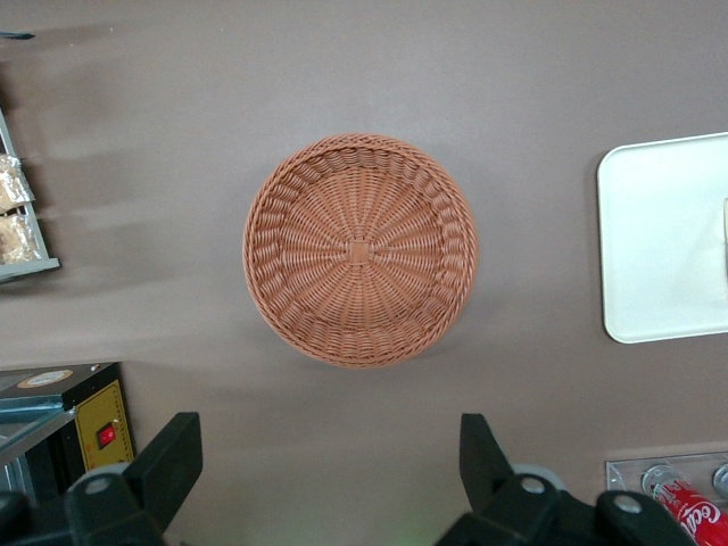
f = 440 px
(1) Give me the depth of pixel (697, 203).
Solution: about 57.7cm
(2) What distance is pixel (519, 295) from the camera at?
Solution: about 60.7cm
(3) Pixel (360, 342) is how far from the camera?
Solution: about 59.5cm
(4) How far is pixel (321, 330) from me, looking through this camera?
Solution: about 60.0cm
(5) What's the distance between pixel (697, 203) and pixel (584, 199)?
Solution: about 14.7cm
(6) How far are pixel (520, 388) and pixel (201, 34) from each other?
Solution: about 64.4cm
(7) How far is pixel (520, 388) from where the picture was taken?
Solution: about 62.8cm
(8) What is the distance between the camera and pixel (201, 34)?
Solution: about 56.9cm
